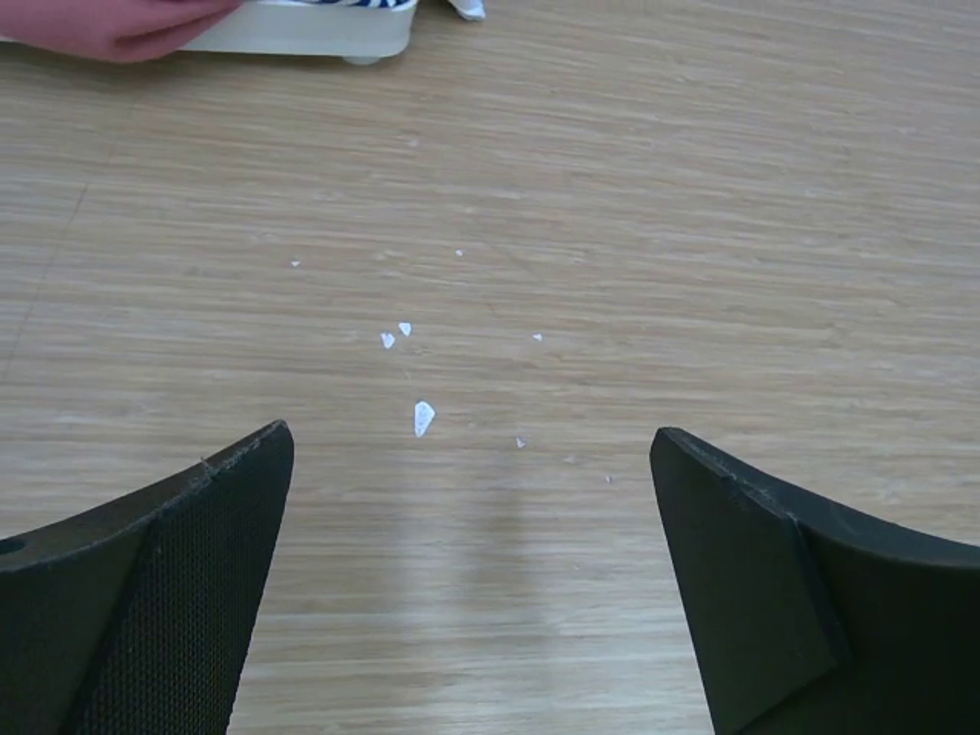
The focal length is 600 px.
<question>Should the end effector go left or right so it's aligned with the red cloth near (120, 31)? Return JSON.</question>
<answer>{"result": "left"}</answer>
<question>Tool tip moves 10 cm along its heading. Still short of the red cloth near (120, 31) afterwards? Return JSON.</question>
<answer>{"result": true}</answer>
